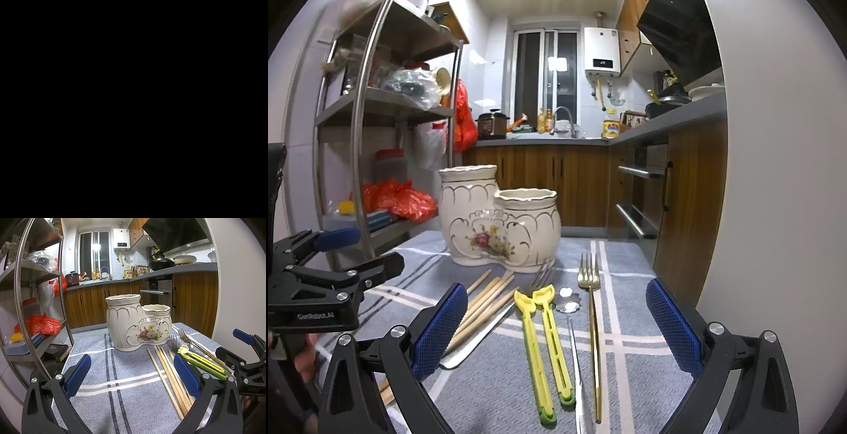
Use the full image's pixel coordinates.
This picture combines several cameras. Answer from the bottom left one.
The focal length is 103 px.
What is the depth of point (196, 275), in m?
0.43
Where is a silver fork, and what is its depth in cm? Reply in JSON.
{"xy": [173, 346], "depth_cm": 25.9}
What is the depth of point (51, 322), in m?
0.53
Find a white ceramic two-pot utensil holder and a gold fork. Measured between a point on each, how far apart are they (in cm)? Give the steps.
White ceramic two-pot utensil holder: at (138, 324), depth ≈ 22.8 cm
Gold fork: at (193, 341), depth ≈ 26.8 cm
Difference in the image plane ≈ 17.7 cm
Depth difference = 26.8 − 22.8 = 4.0 cm
Total distance = √(difference in the image plane² + depth difference²) = √(17.7² + 4.0²) = 18.1 cm
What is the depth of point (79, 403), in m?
0.12
